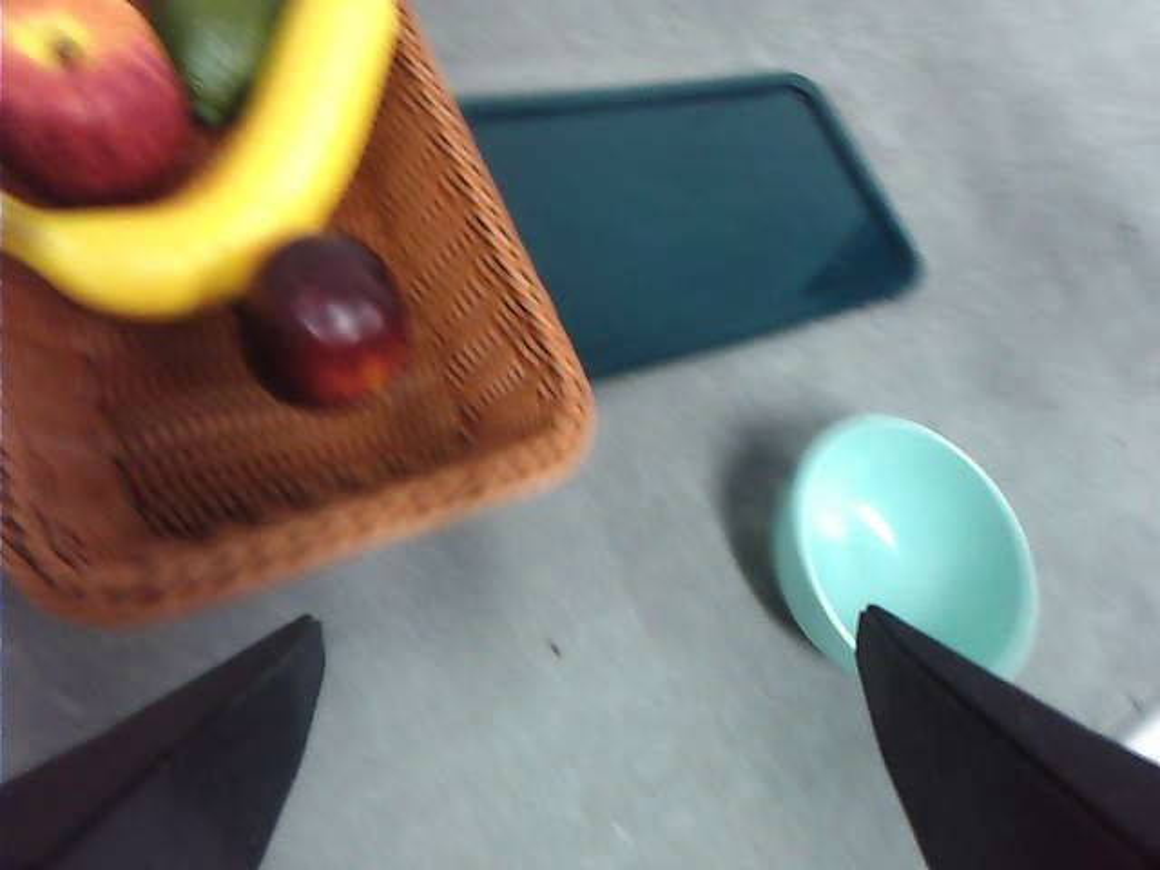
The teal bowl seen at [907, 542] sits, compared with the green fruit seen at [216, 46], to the right in the photo.
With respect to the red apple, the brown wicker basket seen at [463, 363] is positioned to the right in the frame.
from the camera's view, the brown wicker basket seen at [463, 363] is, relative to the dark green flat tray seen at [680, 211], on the left.
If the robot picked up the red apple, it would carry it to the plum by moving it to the right in the frame.
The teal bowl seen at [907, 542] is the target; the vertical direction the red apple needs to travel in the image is down.
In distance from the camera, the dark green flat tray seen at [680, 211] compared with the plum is farther.
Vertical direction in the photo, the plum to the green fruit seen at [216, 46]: up.
